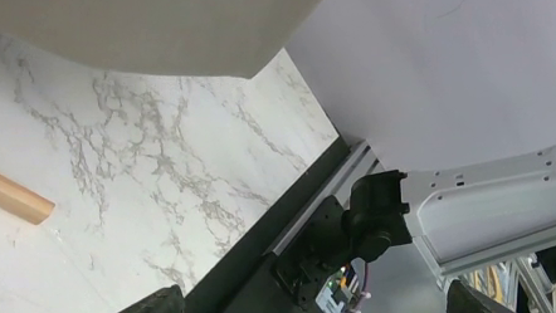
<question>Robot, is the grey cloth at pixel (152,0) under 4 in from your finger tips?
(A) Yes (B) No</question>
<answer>(B) No</answer>
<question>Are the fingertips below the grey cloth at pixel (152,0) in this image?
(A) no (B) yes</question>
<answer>(B) yes</answer>
